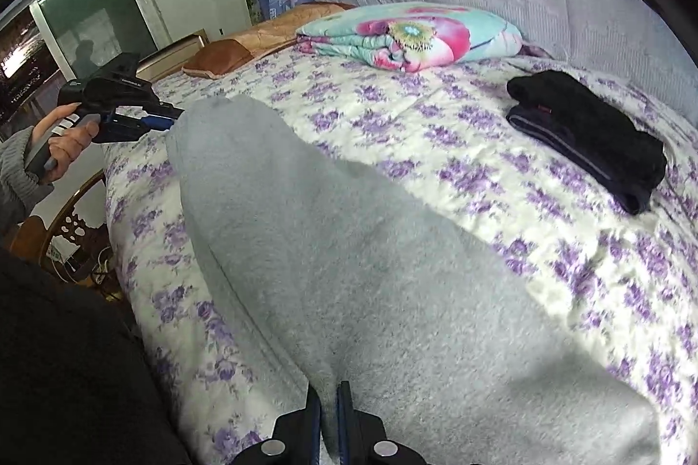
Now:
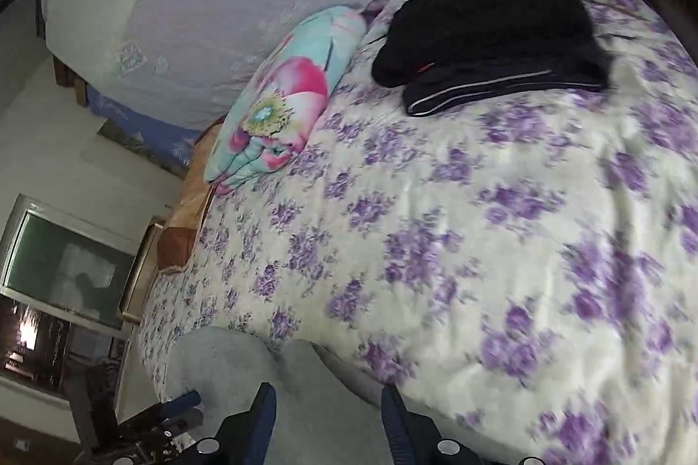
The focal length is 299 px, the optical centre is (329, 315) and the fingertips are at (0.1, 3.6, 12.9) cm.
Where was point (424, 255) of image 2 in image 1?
[475, 181]
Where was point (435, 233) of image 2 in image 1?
[489, 177]
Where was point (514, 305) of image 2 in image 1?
[521, 239]
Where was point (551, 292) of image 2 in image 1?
[544, 250]
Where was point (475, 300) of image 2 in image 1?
[498, 221]
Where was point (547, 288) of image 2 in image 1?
[543, 247]
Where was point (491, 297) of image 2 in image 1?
[509, 227]
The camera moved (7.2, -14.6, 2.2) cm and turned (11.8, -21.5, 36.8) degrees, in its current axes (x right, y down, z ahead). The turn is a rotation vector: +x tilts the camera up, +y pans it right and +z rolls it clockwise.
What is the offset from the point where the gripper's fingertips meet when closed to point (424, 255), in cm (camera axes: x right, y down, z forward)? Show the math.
In image 1: (475, 181)
Lens distortion: too large to triangulate
Depth ≈ 23.0 cm
Right of the camera ≈ 7.7 cm
Down from the camera ≈ -4.9 cm
Offset = (right, down, depth) − fingertips = (7.7, -4.9, 23.0) − (0.1, 3.6, 12.9) = (7.6, -8.5, 10.1) cm
If I closed now, would that point be between the fingertips? no
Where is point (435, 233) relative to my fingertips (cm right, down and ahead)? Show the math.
In image 1: (489, 177)
Lens distortion: too large to triangulate
Depth ≈ 22.6 cm
Right of the camera ≈ 8.7 cm
Down from the camera ≈ -6.7 cm
Offset = (right, down, depth) − fingertips = (8.7, -6.7, 22.6) − (0.1, 3.6, 12.9) = (8.6, -10.3, 9.7) cm
If I closed now, would that point be between the fingertips? no
